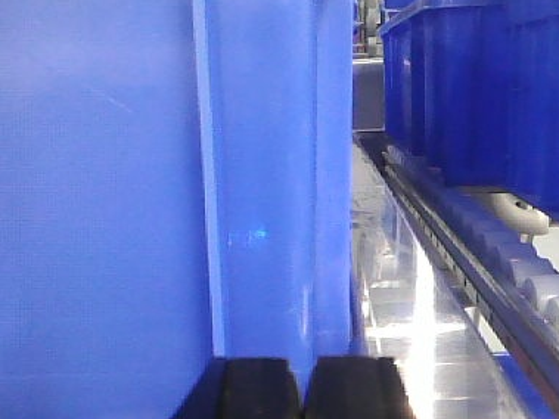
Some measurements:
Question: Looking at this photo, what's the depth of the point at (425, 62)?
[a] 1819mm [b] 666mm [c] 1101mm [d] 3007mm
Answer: [b]

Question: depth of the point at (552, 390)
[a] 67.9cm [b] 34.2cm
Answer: [b]

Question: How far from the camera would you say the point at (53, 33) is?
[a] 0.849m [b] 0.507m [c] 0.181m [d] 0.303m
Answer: [c]

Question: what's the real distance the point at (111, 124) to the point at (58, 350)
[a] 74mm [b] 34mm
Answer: [a]

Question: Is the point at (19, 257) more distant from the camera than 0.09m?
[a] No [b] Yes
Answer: [b]

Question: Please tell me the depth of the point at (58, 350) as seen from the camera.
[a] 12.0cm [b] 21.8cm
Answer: [b]

